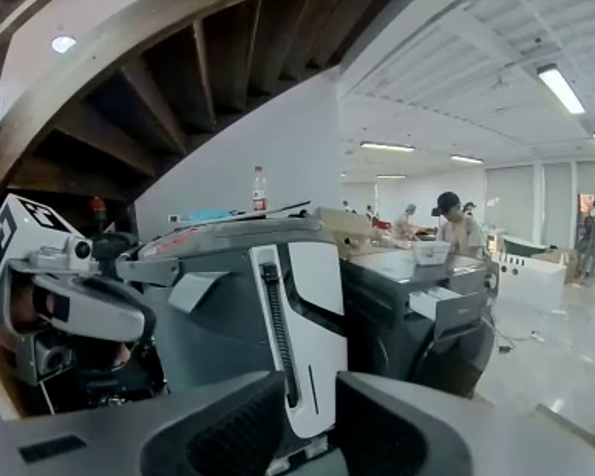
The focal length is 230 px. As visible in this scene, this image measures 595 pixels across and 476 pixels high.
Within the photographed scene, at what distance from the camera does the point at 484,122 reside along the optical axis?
3159mm

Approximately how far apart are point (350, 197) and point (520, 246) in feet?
13.48

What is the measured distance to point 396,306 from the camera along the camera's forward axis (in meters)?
0.74

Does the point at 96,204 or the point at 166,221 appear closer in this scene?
the point at 96,204

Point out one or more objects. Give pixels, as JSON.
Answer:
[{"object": "washing machine", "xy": [433, 320]}]

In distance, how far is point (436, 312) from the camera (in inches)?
22.21

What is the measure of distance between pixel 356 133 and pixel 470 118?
2.05m

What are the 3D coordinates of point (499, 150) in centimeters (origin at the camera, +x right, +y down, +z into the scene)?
(457.3, -212.1, 413.6)

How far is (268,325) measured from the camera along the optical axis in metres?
0.64

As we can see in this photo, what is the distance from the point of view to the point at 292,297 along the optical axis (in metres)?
0.68

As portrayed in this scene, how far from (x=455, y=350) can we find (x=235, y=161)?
1.91 m

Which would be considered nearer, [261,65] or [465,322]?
[465,322]

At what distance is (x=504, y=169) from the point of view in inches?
167.84

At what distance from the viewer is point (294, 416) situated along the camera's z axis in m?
0.69

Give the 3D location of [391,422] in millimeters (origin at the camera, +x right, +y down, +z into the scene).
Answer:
(34, 66, 65)

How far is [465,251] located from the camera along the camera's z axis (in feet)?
5.56

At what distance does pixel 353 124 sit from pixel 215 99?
2.90m

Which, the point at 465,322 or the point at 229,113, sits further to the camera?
the point at 229,113
